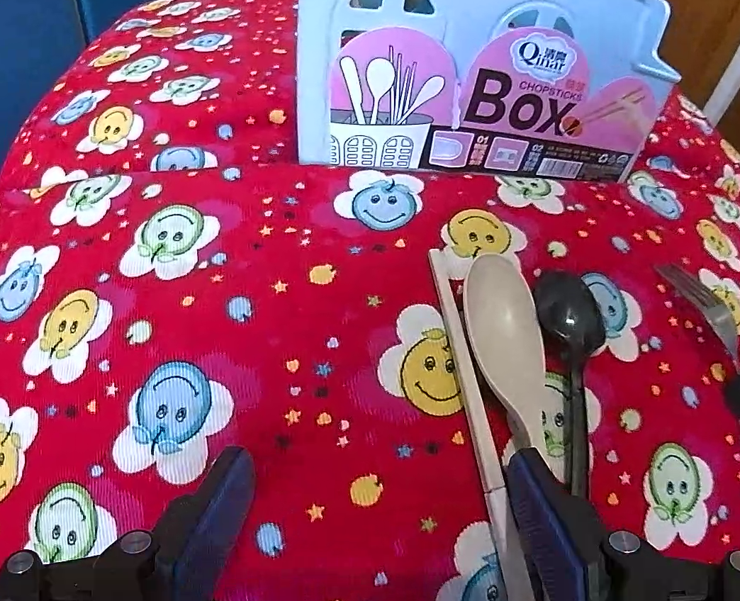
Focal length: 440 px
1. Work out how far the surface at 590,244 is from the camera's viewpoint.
17 cm
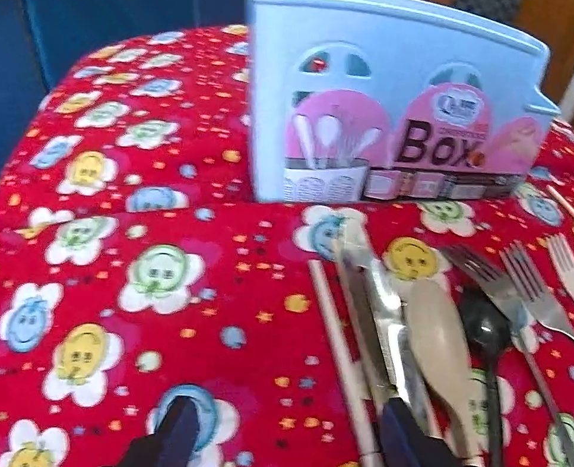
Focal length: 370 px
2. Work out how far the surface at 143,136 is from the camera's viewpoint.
24 cm
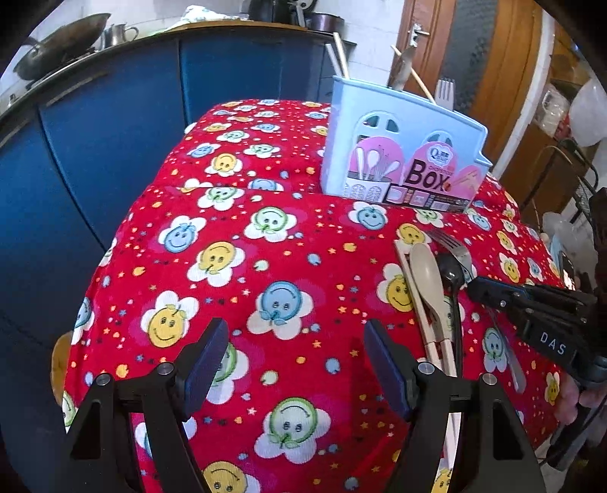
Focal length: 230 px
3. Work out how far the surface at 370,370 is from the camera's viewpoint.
12 cm
